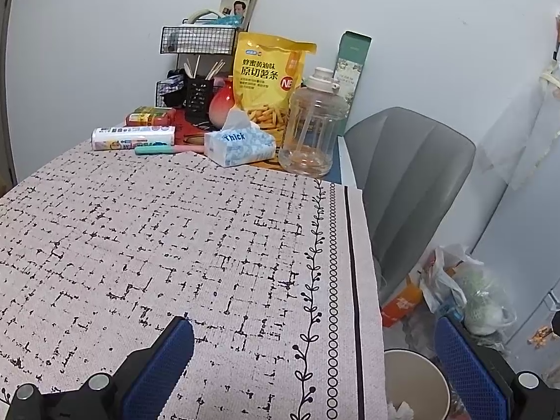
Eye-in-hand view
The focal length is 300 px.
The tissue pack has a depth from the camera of 58 centimeters.
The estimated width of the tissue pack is 8 centimeters.
